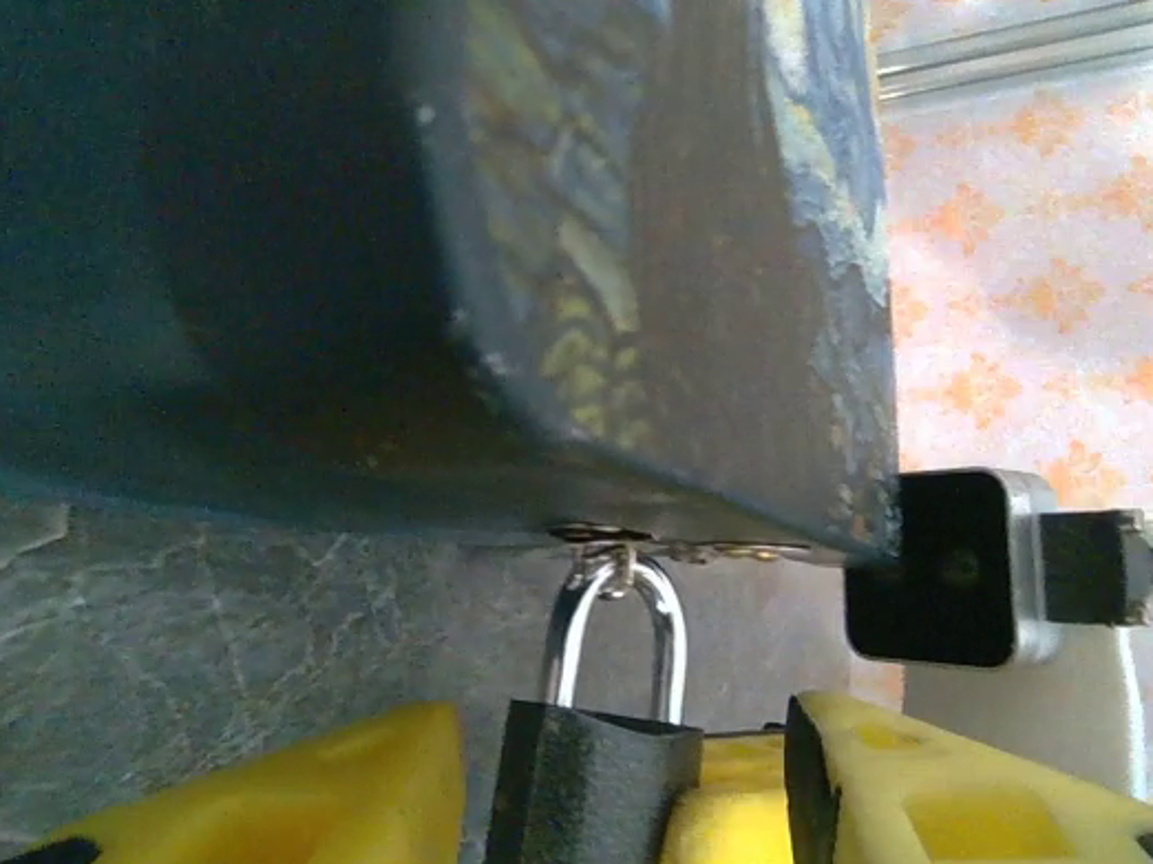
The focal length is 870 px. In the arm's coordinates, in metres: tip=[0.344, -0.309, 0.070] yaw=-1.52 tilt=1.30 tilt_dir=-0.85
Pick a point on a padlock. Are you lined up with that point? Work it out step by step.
Padlock: at (593, 783)
Where the gripper would land if lowered straight down: (555, 737)
Gap right in the image ~ 0.004 m
Gap up in the image ~ -0.005 m
Image right, in the arm's axes = (cos(yaw), sin(yaw)) = (cos(-1.52), sin(-1.52)) = (0.051, -0.999)
Image up, in the arm's axes = (-sin(yaw), cos(yaw)) = (0.999, 0.051)
Move = gap right * image right + gap up * image up = 0.004 * (0.051, -0.999) + (-0.005) * (0.999, 0.051) = (-0.005, -0.004) m
Target = tip + move = (0.344, -0.309) + (-0.005, -0.004) = (0.339, -0.313) m
Distance to move = sqrt((-0.005)**2 + (-0.004)**2) = 0.006 m
Lined up (within 0.02 m)? 0.006 < 0.02, so yes
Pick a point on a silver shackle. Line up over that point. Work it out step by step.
Silver shackle: at (606, 577)
Where the gripper would land if lowered straight down: (555, 737)
Gap right in the image ~ 0.020 m
Gap up in the image ~ 0.018 m
Image right, in the arm's axes = (cos(yaw), sin(yaw)) = (cos(-1.52), sin(-1.52)) = (0.051, -0.999)
Image up, in the arm's axes = (-sin(yaw), cos(yaw)) = (0.999, 0.051)
Move = gap right * image right + gap up * image up = 0.020 * (0.051, -0.999) + 0.018 * (0.999, 0.051) = (0.019, -0.019) m
Target = tip + move = (0.344, -0.309) + (0.019, -0.019) = (0.363, -0.328) m
Distance to move = sqrt(0.019**2 + (-0.019)**2) = 0.027 m
Lined up before moving (within 0.02 m)? 0.027 >= 0.02, so no
